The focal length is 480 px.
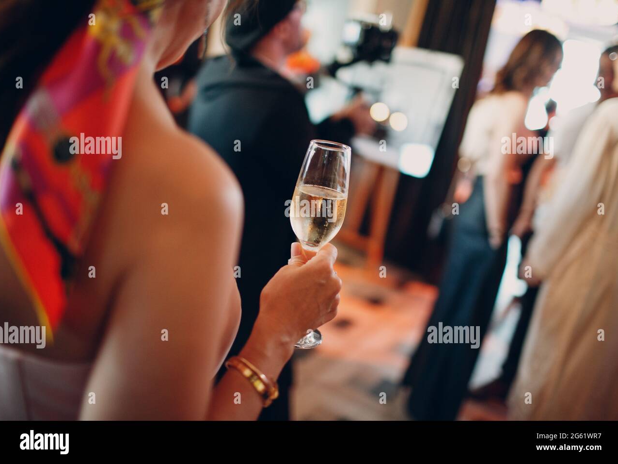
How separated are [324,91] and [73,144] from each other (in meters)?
4.61

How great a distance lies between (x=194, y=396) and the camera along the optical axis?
1.54ft

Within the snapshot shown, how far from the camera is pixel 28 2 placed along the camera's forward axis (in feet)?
1.40

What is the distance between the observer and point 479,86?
3823 mm

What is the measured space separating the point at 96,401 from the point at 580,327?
5.61ft

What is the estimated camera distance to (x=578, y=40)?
3.16m

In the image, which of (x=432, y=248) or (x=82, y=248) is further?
(x=432, y=248)

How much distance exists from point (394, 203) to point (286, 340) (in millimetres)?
3836

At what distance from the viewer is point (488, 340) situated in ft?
11.0

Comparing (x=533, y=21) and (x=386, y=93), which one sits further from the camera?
(x=533, y=21)

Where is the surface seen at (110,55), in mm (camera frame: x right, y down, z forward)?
(-171, -152, 411)

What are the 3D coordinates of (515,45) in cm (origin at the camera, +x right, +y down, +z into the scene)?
(84, -76, 194)

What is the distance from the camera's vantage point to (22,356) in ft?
1.69

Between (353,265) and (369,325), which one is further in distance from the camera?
(353,265)

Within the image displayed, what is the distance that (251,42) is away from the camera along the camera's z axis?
4.04 feet

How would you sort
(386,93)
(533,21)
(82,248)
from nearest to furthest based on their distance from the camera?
(82,248) < (386,93) < (533,21)

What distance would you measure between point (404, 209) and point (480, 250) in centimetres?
217

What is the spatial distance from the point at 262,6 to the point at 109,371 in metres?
0.90

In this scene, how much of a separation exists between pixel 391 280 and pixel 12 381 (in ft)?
12.1

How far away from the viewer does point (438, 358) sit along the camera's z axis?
2254 millimetres

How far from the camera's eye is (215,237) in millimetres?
445

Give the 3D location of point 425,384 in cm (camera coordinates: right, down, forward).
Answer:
(56, 74, 230)

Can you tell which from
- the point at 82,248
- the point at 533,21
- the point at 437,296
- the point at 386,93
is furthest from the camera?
the point at 533,21
